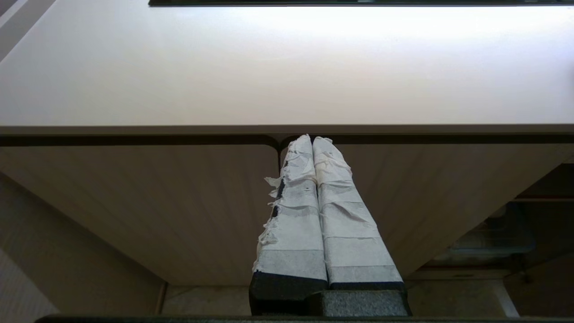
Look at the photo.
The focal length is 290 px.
Between the closed cabinet doors near (134,202) and the spot at (476,310), what's the distance? A rough figure will do.
119 cm

What is the distance between the spot at (155,72) and the spot at (470,297), measured point to point? A rough figure will do.
125 cm

Which lies at the greater depth: the closed cabinet doors near (134,202) or the spot at (43,110)?
The closed cabinet doors near (134,202)

How far is the spot at (519,77) located from the spot at (290,128)? A rough figure will do.
33 cm

Estimate depth: the spot at (290,128). A rough figure will do.
35 cm

What's the range from the camera to the spot at (476,310)? A rough figure will do.
105 cm

